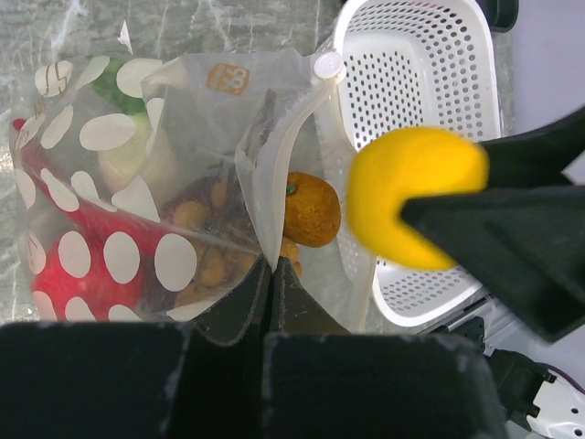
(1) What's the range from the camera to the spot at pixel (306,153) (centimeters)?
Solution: 40.0 centimeters
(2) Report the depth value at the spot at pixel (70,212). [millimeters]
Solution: 225 millimeters
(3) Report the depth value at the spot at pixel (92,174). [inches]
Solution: 8.8 inches
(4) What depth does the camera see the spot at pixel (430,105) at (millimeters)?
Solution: 487 millimeters
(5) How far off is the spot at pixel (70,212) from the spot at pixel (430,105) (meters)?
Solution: 0.449 meters
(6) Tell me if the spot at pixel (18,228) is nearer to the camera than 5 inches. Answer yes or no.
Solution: no
